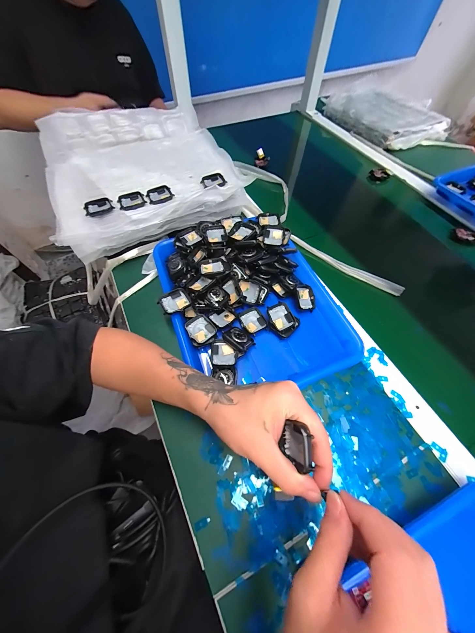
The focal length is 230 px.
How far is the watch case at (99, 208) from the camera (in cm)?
40.9
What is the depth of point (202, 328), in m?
0.345
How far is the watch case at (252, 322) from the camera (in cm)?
36.8
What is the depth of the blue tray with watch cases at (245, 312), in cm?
37.6
